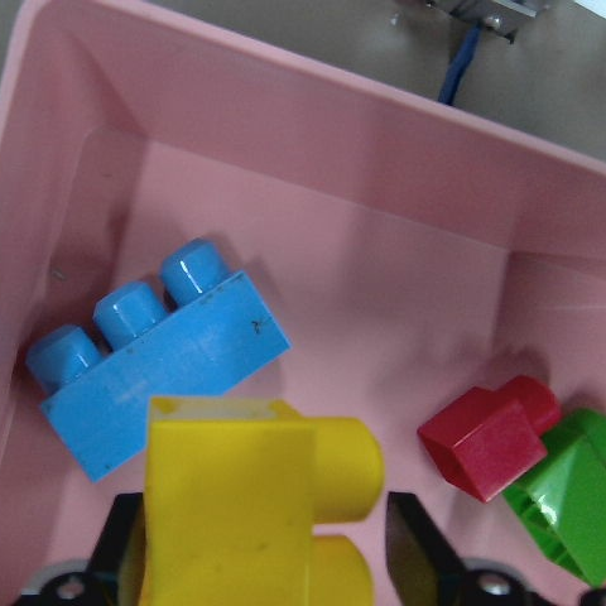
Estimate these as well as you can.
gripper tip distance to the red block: 148 mm
